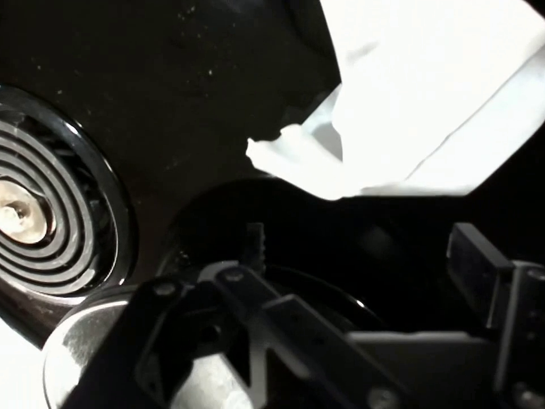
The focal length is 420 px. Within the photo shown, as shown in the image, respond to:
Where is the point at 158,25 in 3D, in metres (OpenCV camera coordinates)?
(-0.062, -0.098, 0.230)

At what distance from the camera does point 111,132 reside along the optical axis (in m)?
0.271

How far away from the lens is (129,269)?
0.316 m

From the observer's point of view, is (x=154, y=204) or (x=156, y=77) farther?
(x=154, y=204)

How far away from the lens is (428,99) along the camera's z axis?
16.6cm

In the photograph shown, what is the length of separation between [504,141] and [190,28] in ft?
0.542

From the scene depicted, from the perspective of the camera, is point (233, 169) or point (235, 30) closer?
point (235, 30)

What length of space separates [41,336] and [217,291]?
14.33 inches

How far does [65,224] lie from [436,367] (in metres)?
0.288

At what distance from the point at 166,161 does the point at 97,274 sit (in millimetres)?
117

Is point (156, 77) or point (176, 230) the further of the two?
point (176, 230)

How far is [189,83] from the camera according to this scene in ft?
0.786

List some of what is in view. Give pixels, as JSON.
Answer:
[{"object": "lid", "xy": [79, 343]}]

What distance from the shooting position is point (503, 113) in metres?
0.166

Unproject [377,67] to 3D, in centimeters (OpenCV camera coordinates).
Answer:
(4.3, -5.6, 17.0)

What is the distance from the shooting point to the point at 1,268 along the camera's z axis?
354 mm

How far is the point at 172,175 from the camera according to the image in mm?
271

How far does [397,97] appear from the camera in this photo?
0.553 feet
